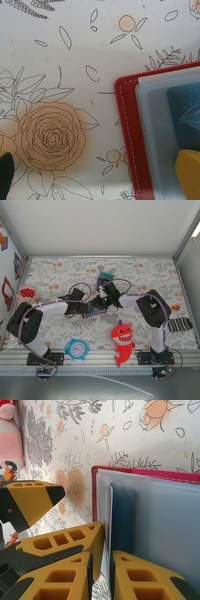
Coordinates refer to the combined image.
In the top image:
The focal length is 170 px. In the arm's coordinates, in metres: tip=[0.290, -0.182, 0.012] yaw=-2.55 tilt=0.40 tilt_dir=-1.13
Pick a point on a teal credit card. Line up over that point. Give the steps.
Teal credit card: at (198, 115)
Spot straight below the gripper: (93, 155)
Offset right in the picture ≈ 0.054 m
Offset up in the picture ≈ 0.024 m
Picture right, in the arm's axes = (cos(yaw), sin(yaw)) = (cos(-2.55), sin(-2.55)) = (-0.830, -0.558)
Picture up, in the arm's axes = (-sin(yaw), cos(yaw)) = (0.558, -0.830)
Move = offset right · picture right + offset up · picture up = 0.054 · (-0.830, -0.558) + 0.024 · (0.558, -0.830) = (-0.031, -0.050) m
New position = tip + move = (0.290, -0.182) + (-0.031, -0.050) = (0.259, -0.232) m
Length of the move = √((-0.031)² + (-0.050)²) = 0.059 m
Lined up before the move (within 0.02 m)? 0.059 ≥ 0.02, so no
